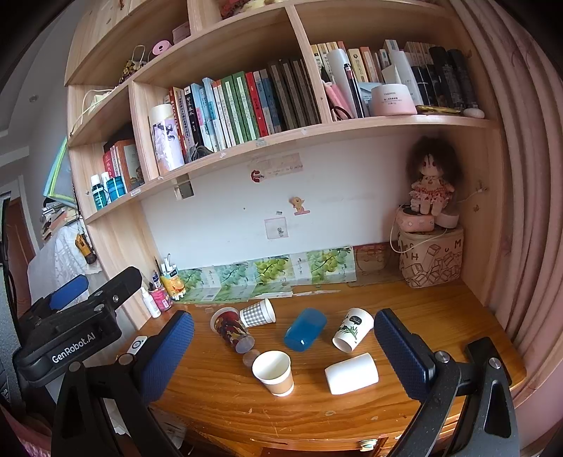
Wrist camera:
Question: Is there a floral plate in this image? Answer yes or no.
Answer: No.

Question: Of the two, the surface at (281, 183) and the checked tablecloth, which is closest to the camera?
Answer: Not in view.

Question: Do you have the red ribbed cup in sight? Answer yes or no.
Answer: No.

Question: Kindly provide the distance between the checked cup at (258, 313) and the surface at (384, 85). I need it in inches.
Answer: About 23.1 in.

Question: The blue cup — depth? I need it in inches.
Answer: About 18.5 in.

